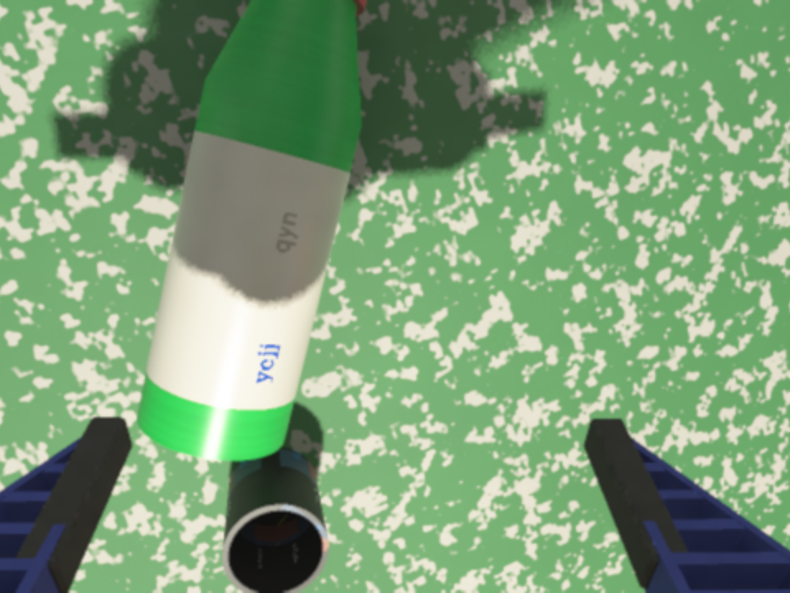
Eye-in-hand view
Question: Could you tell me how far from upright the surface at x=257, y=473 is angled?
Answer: ~0 deg.

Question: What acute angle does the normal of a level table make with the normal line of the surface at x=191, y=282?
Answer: ~39 deg.

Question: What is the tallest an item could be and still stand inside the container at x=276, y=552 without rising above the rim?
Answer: ~4 cm.

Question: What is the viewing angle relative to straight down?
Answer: ~18 deg.

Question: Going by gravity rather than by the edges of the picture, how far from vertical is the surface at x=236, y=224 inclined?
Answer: ~75 deg.

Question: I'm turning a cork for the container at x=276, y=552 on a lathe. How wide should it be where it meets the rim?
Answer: ~3 cm.

